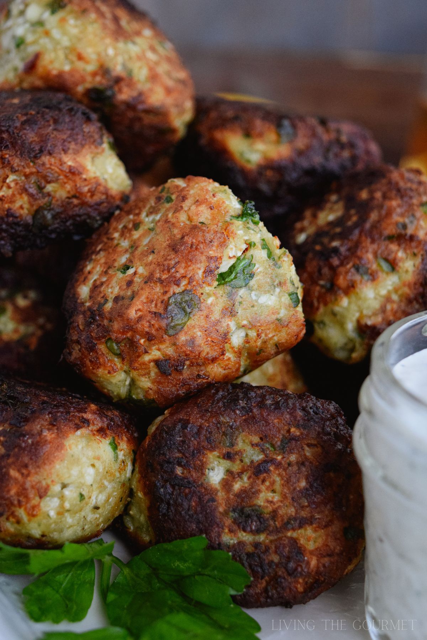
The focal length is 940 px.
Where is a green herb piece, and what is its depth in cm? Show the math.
Pixel: (61, 593)
Edges: (27, 613), (94, 573)
Span in the image = sqrt((94 - 27)^2 + (613 - 573)^2) = 78 px
Actual span: about 1.4 cm
Depth = focal length * actual span / span in the image = 940 * 1.4 / 78 = 16.9 cm
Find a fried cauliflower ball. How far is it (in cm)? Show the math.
Pixel: (180, 295)
Edges: (67, 356), (278, 243)
Span in the image = sqrt((278 - 67)^2 + (356 - 243)^2) = 239 px
Actual span: about 4.9 cm
Depth = focal length * actual span / span in the image = 940 * 4.9 / 239 = 19.3 cm
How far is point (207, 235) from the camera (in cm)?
18.9
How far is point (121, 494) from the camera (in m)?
0.19
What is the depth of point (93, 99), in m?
0.22
